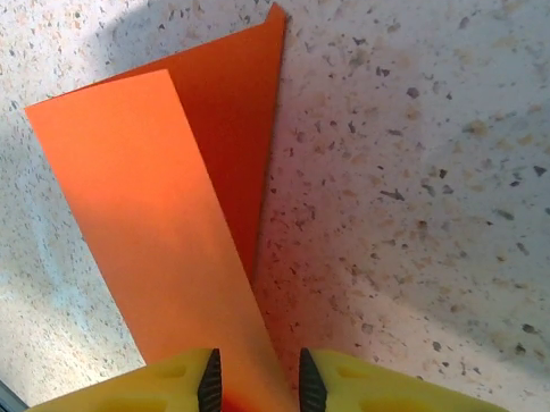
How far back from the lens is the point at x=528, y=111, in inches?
I'd estimate 3.1 inches.

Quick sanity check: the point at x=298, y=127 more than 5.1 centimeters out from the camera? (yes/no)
yes

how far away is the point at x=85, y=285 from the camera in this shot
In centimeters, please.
The point at x=85, y=285 sits about 22.3 centimeters away.

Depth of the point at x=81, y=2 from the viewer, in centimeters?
Depth: 15.1 centimeters.

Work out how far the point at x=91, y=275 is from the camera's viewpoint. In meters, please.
Close to 0.215 meters.

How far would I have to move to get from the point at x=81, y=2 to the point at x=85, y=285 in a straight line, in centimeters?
Approximately 13.7 centimeters.

